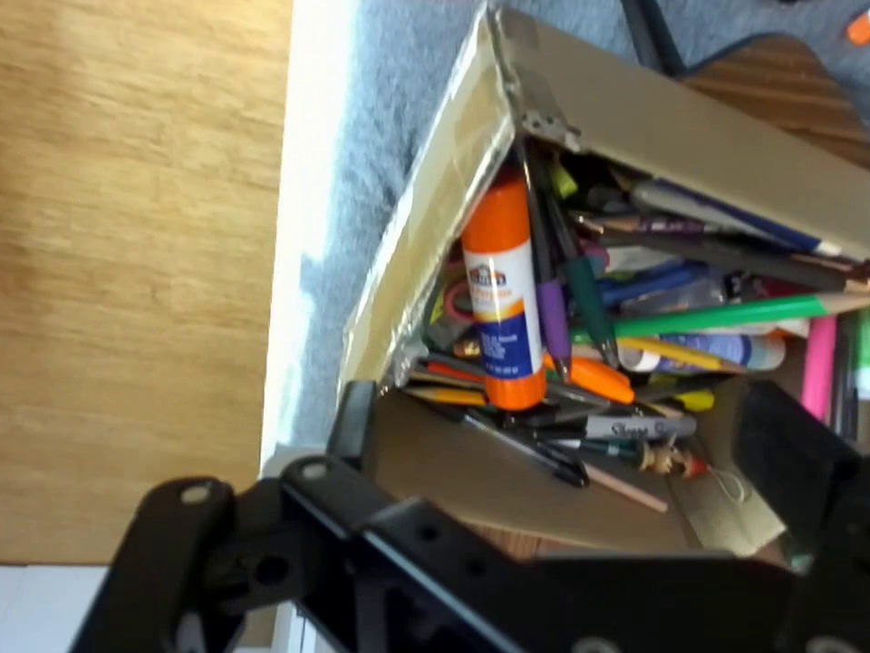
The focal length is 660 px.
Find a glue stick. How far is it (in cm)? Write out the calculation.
Position in the image: (500, 290)
Opposite edges: (470, 298), (536, 291)
Size in the image = sqrt((536 - 470)**2 + (298 - 291)**2) = 66 px
Physical size ~ 2.6 cm
Depth = focal length * physical size / size in the image = 660 * 2.6 / 66 = 26.0 cm
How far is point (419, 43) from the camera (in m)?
0.76
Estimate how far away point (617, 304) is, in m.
0.30
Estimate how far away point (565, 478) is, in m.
0.37
